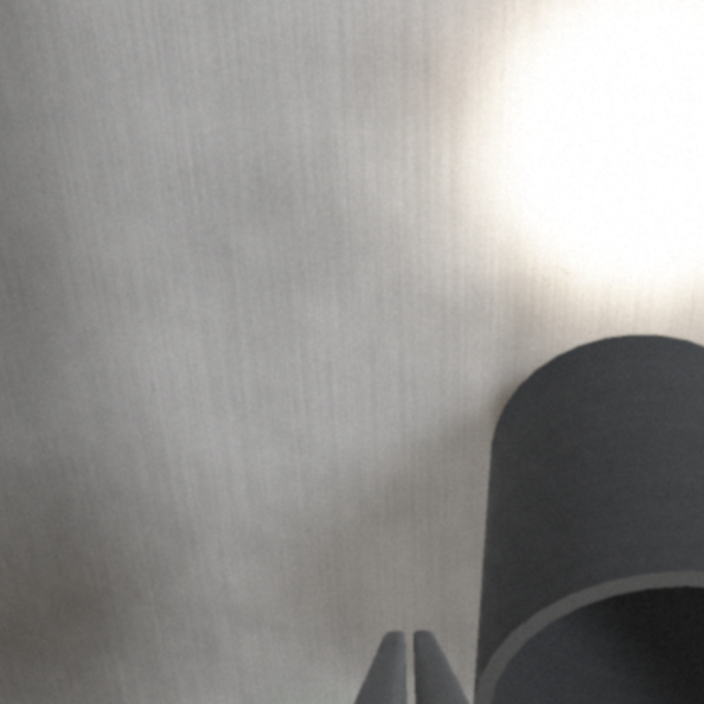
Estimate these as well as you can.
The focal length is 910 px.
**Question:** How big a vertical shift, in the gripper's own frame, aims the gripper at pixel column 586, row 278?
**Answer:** 10mm up.

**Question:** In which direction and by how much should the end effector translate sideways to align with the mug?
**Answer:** 43mm to the right.

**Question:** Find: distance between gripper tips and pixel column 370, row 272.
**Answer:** 119mm.

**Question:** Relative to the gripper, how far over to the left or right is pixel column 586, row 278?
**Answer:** 43mm to the right.

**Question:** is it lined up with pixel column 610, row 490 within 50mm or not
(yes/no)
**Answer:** Yes.

